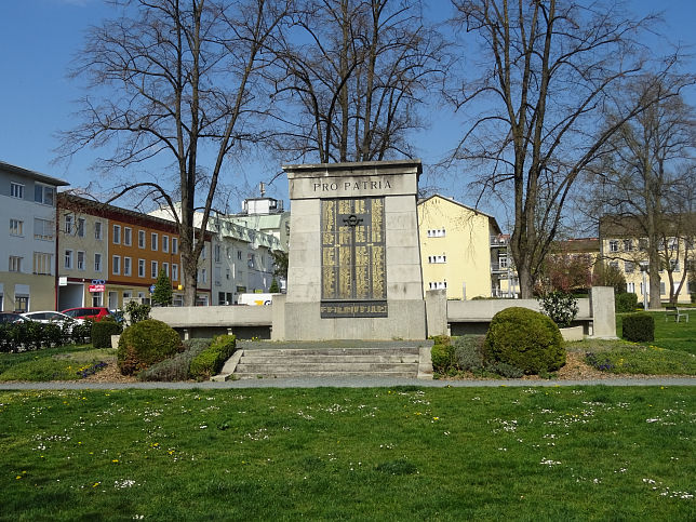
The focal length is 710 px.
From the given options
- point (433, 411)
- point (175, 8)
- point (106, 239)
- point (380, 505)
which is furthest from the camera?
point (106, 239)

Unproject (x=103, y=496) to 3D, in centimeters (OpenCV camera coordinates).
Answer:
(-220, 212, 636)

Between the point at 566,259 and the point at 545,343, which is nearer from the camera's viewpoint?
the point at 545,343

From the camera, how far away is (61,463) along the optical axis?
7.69m

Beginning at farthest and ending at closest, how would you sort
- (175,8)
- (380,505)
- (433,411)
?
(175,8)
(433,411)
(380,505)

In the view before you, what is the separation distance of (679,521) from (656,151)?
42.5m

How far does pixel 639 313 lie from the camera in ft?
70.0

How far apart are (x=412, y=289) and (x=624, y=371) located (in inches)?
261

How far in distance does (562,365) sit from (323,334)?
7065 mm

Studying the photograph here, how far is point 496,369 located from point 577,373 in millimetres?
1733

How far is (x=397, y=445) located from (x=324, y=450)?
0.85m

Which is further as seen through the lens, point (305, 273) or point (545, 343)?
point (305, 273)

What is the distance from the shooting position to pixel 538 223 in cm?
3956

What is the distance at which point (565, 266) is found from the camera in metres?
66.4

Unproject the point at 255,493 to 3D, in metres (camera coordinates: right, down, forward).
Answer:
(-0.84, 2.11, 6.41)

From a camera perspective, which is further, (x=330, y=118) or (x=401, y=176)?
(x=330, y=118)

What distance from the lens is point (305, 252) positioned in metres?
20.6

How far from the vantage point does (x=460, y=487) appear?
647 centimetres

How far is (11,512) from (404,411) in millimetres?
6001

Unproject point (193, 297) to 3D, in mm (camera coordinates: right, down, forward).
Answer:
(-5320, 1269, 24375)

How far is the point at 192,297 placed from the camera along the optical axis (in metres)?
24.3

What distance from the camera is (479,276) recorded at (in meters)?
71.1

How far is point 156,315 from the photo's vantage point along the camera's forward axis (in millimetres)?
22375
